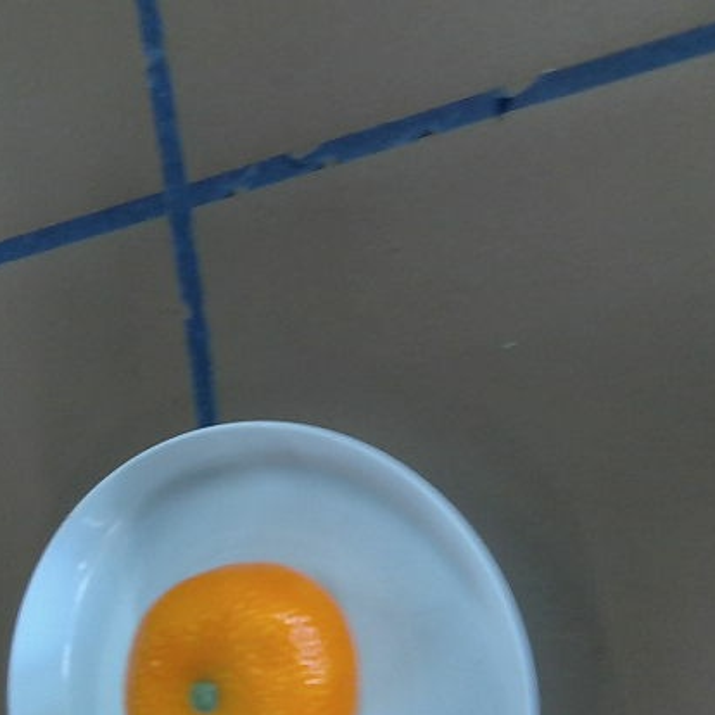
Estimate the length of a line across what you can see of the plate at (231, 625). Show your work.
Actual size ≈ 18.0 cm
Opposite edges: (16, 625), (522, 625)
Apparent size = 522 - 16 = 506 px
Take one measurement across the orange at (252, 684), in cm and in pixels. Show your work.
Actual size ≈ 7.4 cm
Opposite edges: (124, 697), (356, 674)
Apparent size = sqrt((356 - 124)^2 + (697 - 674)^2) = 233 px
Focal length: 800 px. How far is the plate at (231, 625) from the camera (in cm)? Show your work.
Distance from the camera = focal length * actual size / apparent size = 800 * 18.0 / 506 = 28.5 cm
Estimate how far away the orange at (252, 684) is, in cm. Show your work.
Distance from the camera = focal length * actual size / apparent size = 800 * 7.4 / 233 = 25.4 cm
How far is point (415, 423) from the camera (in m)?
0.281
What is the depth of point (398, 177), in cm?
29.1
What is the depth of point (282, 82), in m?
0.306
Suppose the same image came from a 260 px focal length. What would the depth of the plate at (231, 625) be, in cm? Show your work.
Distance from the camera = focal length * actual size / apparent size = 260 * 18.0 / 506 = 9.2 cm
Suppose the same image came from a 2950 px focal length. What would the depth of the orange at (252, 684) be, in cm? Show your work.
Distance from the camera = focal length * actual size / apparent size = 2950 * 7.4 / 233 = 93.7 cm
